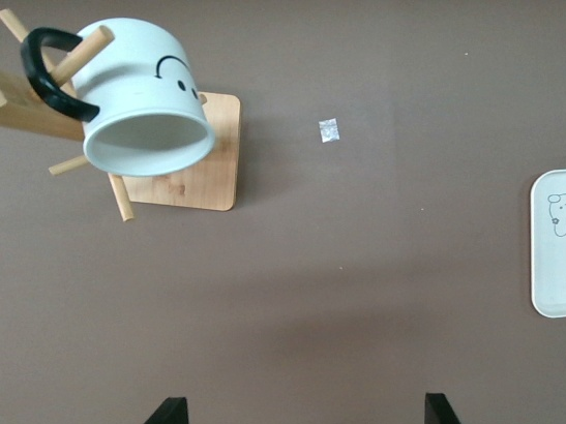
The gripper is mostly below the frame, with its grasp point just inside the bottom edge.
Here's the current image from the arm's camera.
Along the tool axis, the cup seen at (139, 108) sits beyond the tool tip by 0.124 m.
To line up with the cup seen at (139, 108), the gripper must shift left.
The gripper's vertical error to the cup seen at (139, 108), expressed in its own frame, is 0.152 m up.
